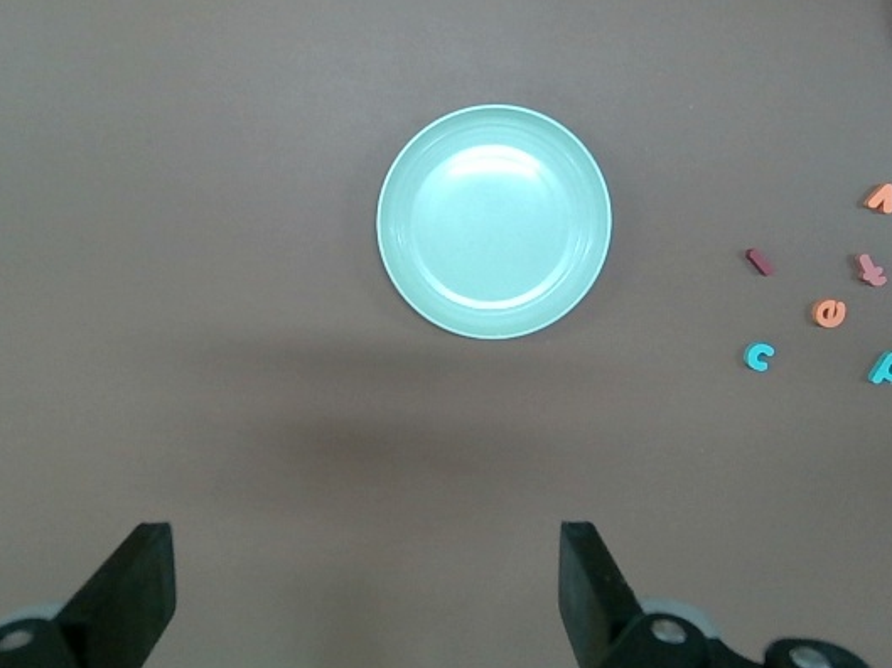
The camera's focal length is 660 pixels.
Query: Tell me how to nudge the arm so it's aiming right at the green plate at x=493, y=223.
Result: Right 0.082m, up 0.083m
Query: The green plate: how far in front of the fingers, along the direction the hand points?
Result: 0.416m
